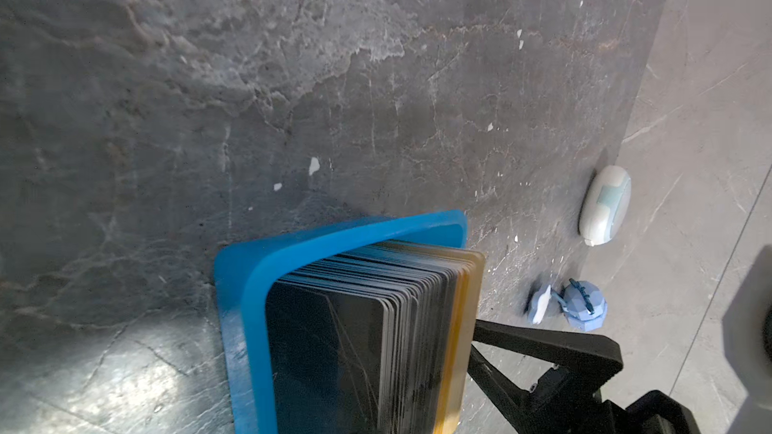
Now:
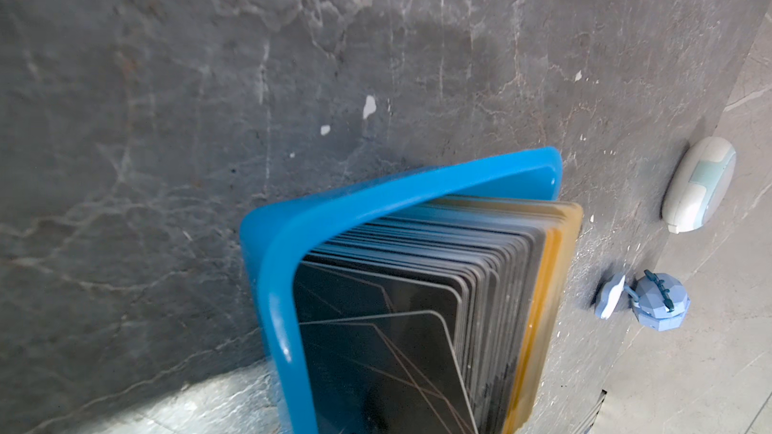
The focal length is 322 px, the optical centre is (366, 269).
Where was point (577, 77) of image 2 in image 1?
[489, 128]
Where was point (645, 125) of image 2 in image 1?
[554, 160]
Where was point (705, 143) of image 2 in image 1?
[607, 171]
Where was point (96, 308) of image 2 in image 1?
[83, 345]
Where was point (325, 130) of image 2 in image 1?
[277, 187]
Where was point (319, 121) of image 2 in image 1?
[272, 180]
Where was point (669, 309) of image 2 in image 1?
[591, 312]
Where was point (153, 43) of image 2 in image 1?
[137, 134]
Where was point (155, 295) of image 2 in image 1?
[134, 331]
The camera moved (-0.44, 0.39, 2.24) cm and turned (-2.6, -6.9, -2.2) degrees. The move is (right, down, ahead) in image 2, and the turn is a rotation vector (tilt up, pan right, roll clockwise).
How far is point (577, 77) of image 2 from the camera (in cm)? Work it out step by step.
In image 1: (489, 128)
Lens distortion: small, but non-square pixels can throw off triangulation
Estimated depth: about 16.6 cm
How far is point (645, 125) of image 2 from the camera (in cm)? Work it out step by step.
In image 1: (554, 160)
Lens distortion: small, but non-square pixels can throw off triangulation
Estimated depth: about 25.9 cm
